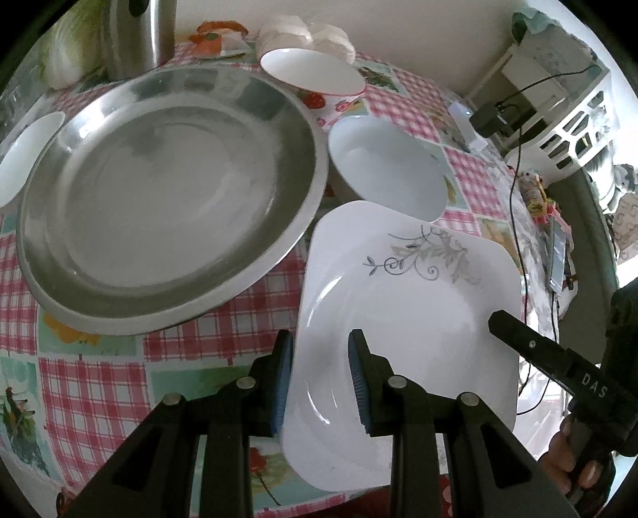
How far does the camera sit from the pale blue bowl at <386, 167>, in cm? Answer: Roughly 21.1 cm.
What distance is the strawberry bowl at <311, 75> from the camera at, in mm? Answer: Roughly 197 mm.
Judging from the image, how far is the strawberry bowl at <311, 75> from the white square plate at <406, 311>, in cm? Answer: Roughly 24.7 cm.
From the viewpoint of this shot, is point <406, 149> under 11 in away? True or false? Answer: True.
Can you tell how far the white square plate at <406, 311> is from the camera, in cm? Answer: Roughly 15.0 cm.
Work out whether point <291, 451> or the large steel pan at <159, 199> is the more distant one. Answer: The large steel pan at <159, 199>.
